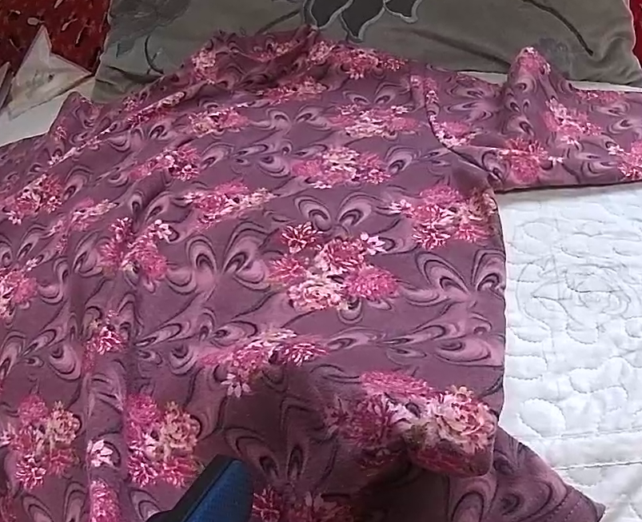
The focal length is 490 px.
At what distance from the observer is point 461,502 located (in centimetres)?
17.3

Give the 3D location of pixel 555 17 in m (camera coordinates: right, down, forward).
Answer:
(0.219, -0.257, 0.416)

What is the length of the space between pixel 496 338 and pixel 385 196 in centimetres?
12.9

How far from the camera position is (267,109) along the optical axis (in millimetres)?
423

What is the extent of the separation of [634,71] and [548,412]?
42.8cm

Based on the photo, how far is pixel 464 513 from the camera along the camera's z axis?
0.562 feet

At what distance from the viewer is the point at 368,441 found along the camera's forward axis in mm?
170

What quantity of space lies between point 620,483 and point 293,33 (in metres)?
0.490

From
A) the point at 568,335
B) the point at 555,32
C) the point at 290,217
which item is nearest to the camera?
the point at 568,335

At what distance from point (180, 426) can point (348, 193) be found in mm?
184

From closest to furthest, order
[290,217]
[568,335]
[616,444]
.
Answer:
[616,444] < [568,335] < [290,217]

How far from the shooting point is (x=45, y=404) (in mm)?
235

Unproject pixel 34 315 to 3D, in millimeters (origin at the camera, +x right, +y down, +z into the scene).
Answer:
(-193, 29, 284)

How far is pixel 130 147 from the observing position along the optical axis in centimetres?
42.5

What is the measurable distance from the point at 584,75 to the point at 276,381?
44.2 cm

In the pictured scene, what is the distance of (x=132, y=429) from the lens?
0.216 m

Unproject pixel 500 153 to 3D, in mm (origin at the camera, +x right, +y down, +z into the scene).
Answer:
(129, -82, 340)

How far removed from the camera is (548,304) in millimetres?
251

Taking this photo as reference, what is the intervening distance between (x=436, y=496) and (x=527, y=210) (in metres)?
0.208

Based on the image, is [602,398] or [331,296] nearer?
[602,398]

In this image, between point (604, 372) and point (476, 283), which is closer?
point (604, 372)

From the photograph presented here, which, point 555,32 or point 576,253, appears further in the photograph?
point 555,32

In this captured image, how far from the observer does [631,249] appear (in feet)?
0.874
